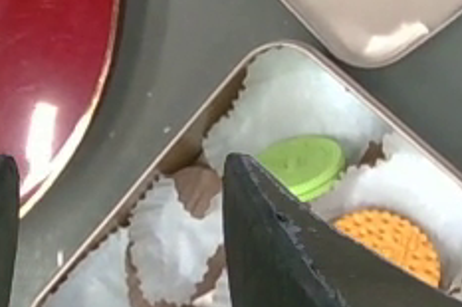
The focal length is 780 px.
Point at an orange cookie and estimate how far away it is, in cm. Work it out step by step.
Position in the image: (379, 228)
Edges: (351, 213), (439, 264)
Apparent span = √((439 - 351)² + (264 - 213)²) = 102 px
True span ≈ 4.0 cm
Distance = focal length · true span / apparent span = 780 · 4.0 / 102 = 30.6 cm
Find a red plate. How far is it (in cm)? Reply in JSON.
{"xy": [22, 4], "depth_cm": 43.1}
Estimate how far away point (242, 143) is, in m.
0.359
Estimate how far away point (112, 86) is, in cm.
40.9
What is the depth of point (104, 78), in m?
0.387
